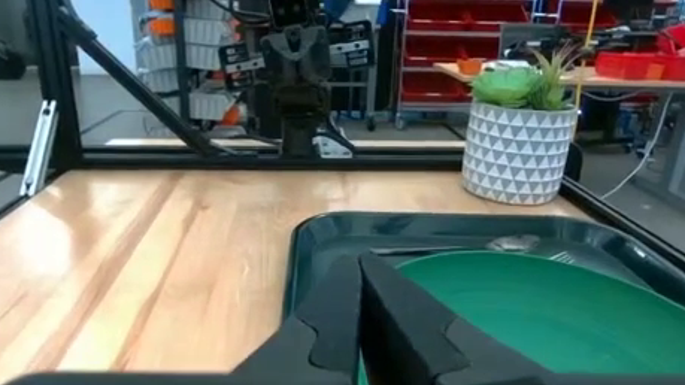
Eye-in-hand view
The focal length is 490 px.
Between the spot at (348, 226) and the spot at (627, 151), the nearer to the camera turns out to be the spot at (348, 226).
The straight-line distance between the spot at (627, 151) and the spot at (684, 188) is 0.6 m.
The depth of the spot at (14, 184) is 0.7 m.
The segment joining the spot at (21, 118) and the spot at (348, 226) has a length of 3.8 m.
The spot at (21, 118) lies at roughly 3.5 m from the camera.
